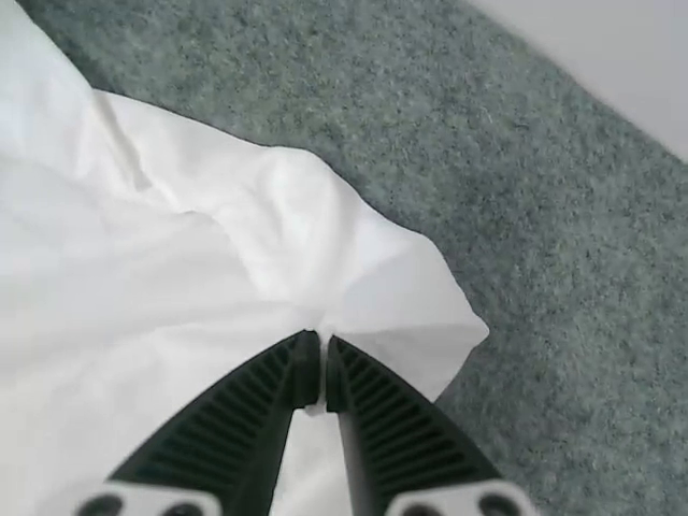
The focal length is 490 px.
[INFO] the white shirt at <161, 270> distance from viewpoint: 16.2 cm
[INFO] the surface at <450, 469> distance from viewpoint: 8.3 cm
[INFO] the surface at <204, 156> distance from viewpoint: 16.7 cm
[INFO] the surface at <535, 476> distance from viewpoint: 21.1 cm
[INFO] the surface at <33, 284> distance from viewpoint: 15.6 cm
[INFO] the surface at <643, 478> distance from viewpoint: 22.7 cm
